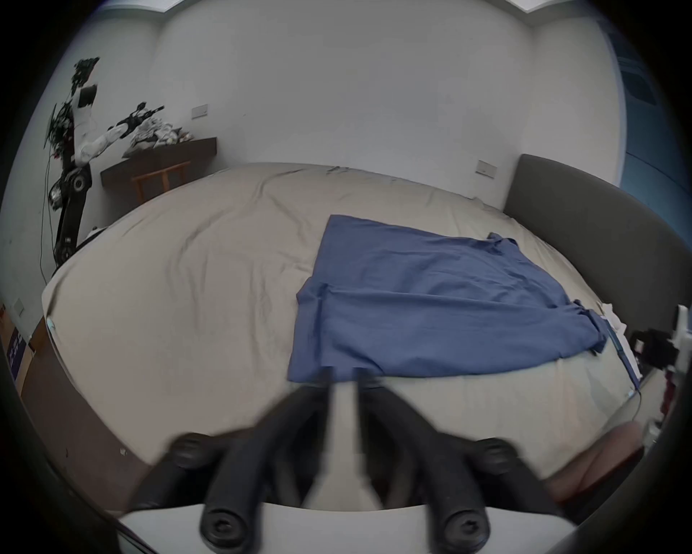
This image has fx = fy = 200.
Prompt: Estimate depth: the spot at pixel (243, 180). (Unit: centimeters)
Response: Close to 77.6 centimeters.

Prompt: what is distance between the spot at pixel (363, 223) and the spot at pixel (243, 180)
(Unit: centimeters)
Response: 64.9 centimeters or so.

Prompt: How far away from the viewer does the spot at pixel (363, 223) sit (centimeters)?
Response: I'd say 49.7 centimeters.

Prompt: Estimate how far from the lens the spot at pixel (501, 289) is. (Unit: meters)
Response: 0.351 meters from the camera.

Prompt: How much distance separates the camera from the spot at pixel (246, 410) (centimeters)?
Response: Its depth is about 14.8 centimeters.

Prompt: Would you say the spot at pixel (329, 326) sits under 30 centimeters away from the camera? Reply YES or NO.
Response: YES.

